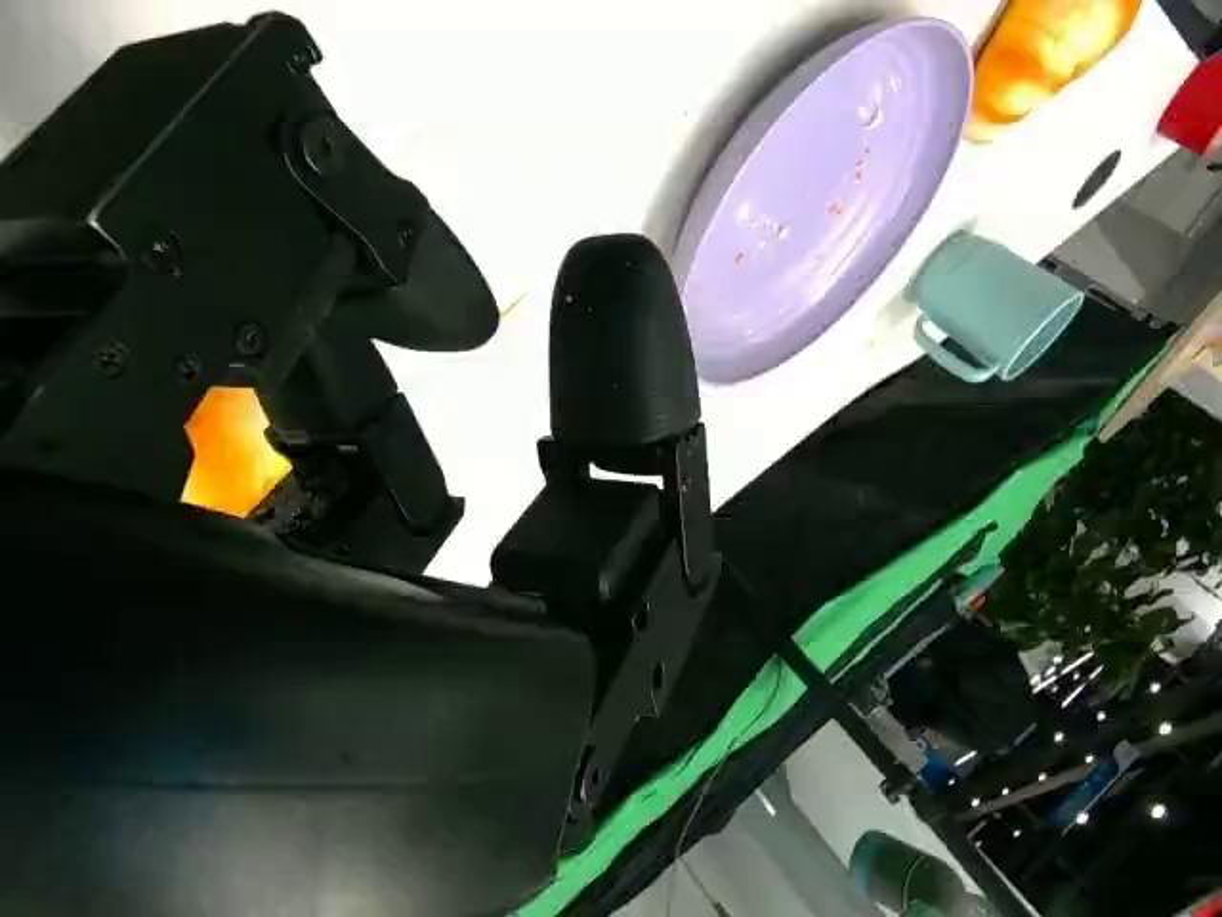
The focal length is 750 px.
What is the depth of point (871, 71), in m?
0.338
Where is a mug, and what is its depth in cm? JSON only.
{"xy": [984, 308], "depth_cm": 53.3}
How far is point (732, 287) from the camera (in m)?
0.387
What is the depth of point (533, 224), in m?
0.273
